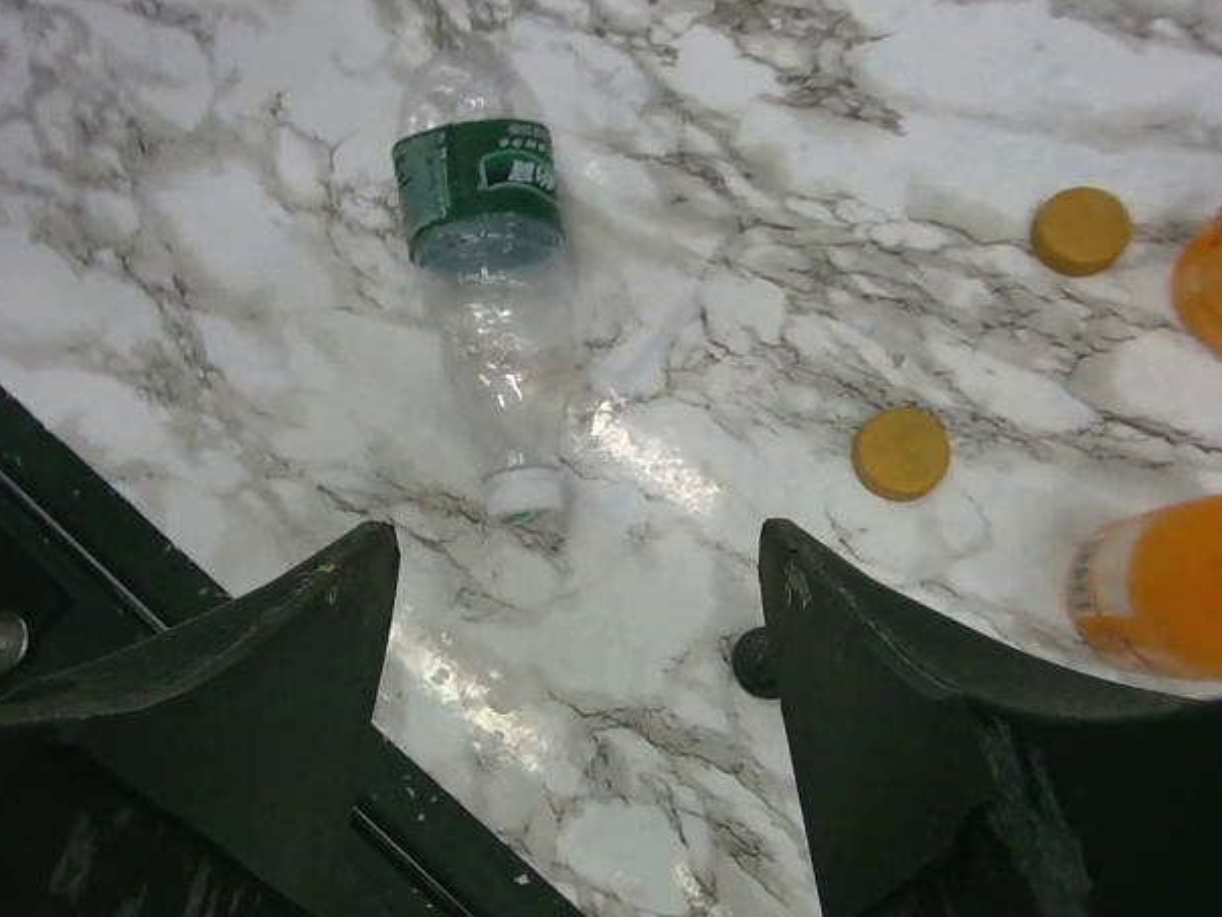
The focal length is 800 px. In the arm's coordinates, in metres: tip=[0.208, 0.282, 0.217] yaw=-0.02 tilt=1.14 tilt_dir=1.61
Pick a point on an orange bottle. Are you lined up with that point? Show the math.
Orange bottle: pixel (1158, 588)
Where the gripper would land, going straight down: (657, 604)
Error right in the picture ≈ 0.172 m
Error up in the picture ≈ -0.003 m
Picture right, in the arm's axes = (cos(yaw), sin(yaw)) = (cos(-0.02), sin(-0.02)) = (1.000, -0.020)
Picture up, in the arm's axes = (-sin(yaw), cos(yaw)) = (0.020, 1.000)
Move = error right × picture right + error up × picture up = 0.172 × (1.000, -0.020) + (-0.003) × (0.020, 1.000) = (0.172, -0.006) m
Goal = tip + move = (0.208, 0.282) + (0.172, -0.006) = (0.380, 0.276) m
Distance to move = √(0.172² + (-0.006)²) = 0.172 m
Lined up (within 0.02 m)? 0.172 ≥ 0.02, so no
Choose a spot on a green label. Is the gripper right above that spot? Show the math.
Green label: pixel (466, 169)
Where the gripper would land, going straight down: (657, 604)
Error right in the picture ≈ -0.076 m
Error up in the picture ≈ 0.188 m
Picture right, in the arm's axes = (cos(yaw), sin(yaw)) = (cos(-0.02), sin(-0.02)) = (1.000, -0.020)
Picture up, in the arm's axes = (-sin(yaw), cos(yaw)) = (0.020, 1.000)
Move = error right × picture right + error up × picture up = -0.076 × (1.000, -0.020) + 0.188 × (0.020, 1.000) = (-0.072, 0.190) m
Goal = tip + move = (0.208, 0.282) + (-0.072, 0.190) = (0.136, 0.472) m
Distance to move = √((-0.072)² + 0.190²) = 0.203 m
Lined up (within 0.02 m)? 0.203 ≥ 0.02, so no
